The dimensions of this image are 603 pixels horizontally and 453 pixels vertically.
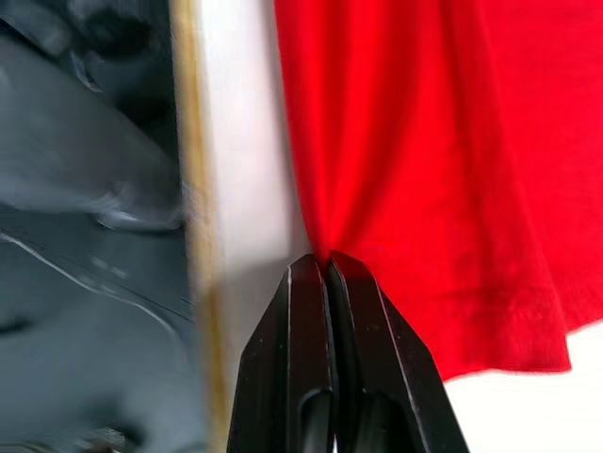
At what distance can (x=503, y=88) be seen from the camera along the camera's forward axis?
11.4 centimetres

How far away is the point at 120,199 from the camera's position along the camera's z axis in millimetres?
322

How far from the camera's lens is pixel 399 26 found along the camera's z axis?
11.2 centimetres

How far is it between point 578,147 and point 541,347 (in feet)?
0.210

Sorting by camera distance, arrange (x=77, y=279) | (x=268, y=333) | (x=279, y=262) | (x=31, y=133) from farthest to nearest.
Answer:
(x=77, y=279)
(x=31, y=133)
(x=279, y=262)
(x=268, y=333)

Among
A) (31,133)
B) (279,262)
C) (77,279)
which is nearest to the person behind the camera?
(279,262)

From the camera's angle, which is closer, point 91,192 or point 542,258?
point 542,258

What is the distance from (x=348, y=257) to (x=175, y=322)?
78.1cm

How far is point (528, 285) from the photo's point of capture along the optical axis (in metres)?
0.098

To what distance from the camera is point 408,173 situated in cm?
10.5

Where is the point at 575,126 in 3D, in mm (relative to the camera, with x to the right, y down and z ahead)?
(86, -31, 115)

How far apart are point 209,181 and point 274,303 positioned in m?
0.045

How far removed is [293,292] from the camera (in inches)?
2.91

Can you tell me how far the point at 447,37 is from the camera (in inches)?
4.45

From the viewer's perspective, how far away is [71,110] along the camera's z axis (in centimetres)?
23.2

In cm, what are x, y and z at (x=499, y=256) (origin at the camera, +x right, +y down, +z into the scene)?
(5.4, 0.9, 10.2)

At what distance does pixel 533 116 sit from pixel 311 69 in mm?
72

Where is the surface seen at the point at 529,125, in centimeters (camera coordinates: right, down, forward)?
(7.0, -3.1, 11.4)

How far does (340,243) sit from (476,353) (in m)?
0.046

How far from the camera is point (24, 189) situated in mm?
234

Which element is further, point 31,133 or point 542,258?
point 31,133

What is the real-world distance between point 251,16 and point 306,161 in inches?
1.93
